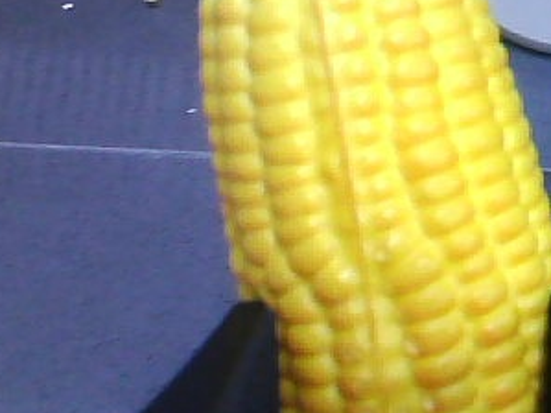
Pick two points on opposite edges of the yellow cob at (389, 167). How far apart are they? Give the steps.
Physical span ≈ 4.1 cm
Edges: (222, 194), (531, 145)
Span in the image = √((531 − 222)² + (194 − 145)²) = 313 px
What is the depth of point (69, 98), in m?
0.775
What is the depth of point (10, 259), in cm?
67.9
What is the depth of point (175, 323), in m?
0.642
